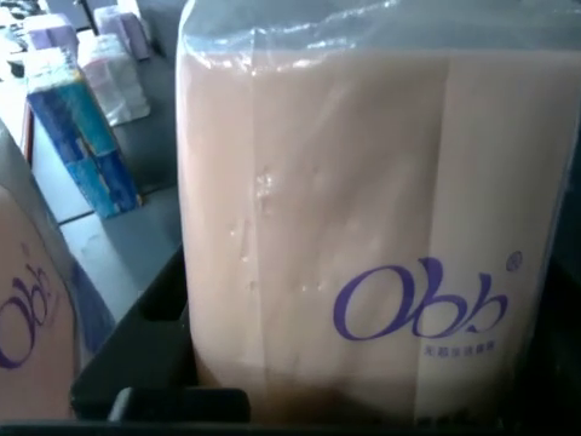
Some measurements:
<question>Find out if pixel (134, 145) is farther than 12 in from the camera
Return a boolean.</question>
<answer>true</answer>
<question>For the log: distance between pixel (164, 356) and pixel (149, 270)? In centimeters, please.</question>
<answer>about 32.8 cm</answer>
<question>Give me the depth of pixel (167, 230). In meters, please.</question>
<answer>about 0.434 m</answer>
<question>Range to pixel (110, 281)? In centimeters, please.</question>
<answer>about 37.9 cm</answer>
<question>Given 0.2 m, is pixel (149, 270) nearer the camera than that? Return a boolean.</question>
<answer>false</answer>
